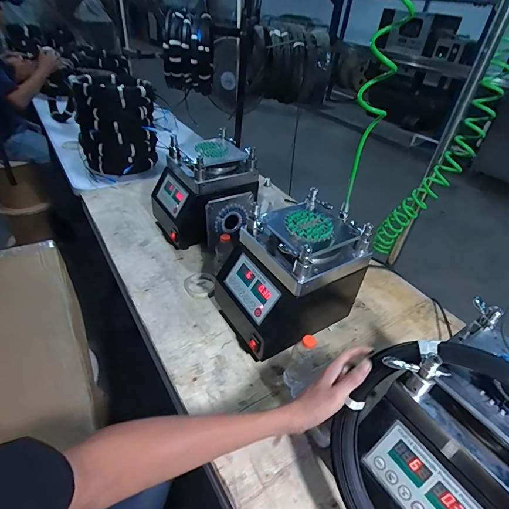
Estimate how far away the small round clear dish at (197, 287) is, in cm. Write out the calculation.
Edge pixels: (183, 285), (214, 285)
Actual span: about 8.7 cm
Apparent span = 214 - 183 = 31 px
Focal length: about 330 px
Distance = focal length * actual span / apparent span = 330 * 8.7 / 31 = 92.6 cm
